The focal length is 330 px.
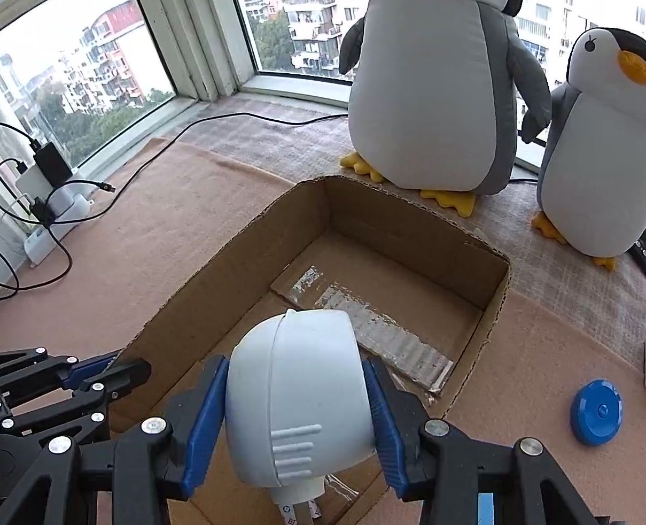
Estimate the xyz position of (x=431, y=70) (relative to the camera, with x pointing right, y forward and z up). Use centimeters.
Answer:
(9.0, 22.4, 15.4)

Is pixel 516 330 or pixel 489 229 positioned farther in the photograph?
pixel 489 229

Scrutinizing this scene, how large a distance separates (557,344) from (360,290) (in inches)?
6.63

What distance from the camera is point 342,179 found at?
24.4 cm

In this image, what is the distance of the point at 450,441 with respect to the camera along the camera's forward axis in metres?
0.070

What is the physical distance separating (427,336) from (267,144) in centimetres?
31.7

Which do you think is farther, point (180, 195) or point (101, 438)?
point (180, 195)

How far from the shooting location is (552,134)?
222mm

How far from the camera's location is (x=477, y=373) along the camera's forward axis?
20.5cm

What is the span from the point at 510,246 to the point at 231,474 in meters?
0.291

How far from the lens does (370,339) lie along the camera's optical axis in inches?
8.93

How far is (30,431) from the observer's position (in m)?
0.098

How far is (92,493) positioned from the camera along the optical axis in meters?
0.053

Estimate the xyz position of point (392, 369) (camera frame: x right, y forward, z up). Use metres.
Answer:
(0.048, 0.212, -0.072)

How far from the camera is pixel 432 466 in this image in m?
0.066

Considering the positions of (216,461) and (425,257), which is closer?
(216,461)

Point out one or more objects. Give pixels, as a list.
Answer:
- blue lid (596, 412)

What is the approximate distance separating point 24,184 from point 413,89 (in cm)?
50.0
